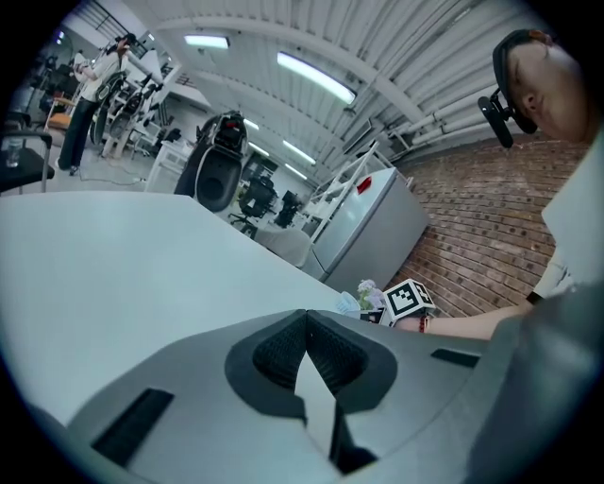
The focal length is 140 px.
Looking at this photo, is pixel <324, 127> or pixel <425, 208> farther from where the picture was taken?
Pixel <324, 127>.
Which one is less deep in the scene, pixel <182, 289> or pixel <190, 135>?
Pretty sure it's pixel <182, 289>.
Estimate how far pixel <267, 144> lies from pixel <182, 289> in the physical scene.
Estimated: 5.19m.
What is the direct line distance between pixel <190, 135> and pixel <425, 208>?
It comes to 6.55m.
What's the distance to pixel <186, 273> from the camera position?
Estimated at 0.17m.
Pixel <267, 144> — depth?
I'd estimate 4.11m.
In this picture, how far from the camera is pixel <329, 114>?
Pixel <329, 114> sits about 2.34m away.
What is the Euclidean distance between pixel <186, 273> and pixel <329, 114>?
Somewhere around 3.43m.
